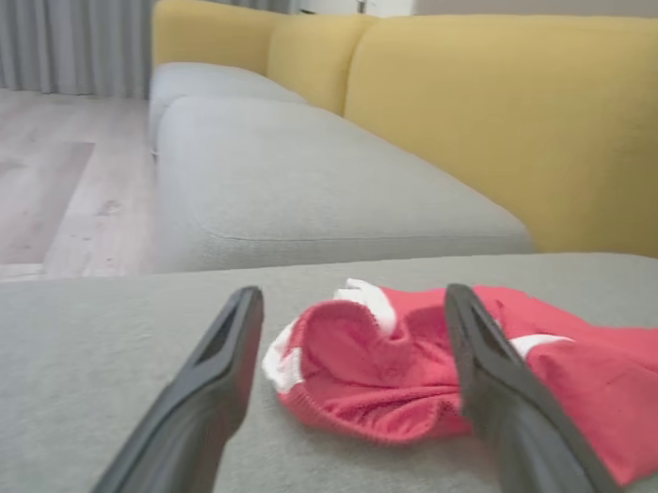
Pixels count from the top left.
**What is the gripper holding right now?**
Nothing clearly gripped; its fingers are open

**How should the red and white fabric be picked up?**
Pinch a raised fold of the fabric gently and lift it slowly so it doesn't snag or slip.

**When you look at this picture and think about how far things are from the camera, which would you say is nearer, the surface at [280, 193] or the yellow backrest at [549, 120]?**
The surface at [280, 193].

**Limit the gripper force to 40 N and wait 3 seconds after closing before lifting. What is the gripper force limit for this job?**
The gripper force limit is 40 N.

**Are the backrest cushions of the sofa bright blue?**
No, the backrest cushions are yellow.

